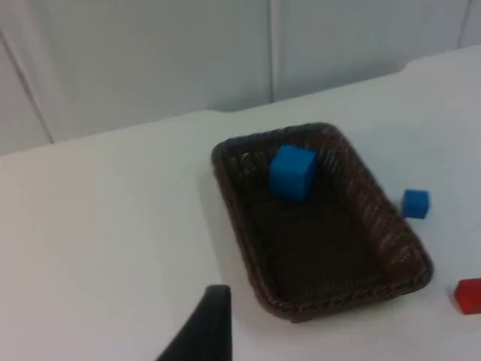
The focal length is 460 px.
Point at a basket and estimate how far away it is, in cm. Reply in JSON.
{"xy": [338, 251], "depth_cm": 57.3}
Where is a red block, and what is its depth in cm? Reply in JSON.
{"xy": [468, 289], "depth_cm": 50.7}
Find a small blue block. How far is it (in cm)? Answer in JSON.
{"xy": [415, 199], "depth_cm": 60.5}
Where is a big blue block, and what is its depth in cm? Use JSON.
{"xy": [293, 167], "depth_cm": 60.4}
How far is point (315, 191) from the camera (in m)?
0.651
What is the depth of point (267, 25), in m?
0.759
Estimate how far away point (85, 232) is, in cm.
63.5
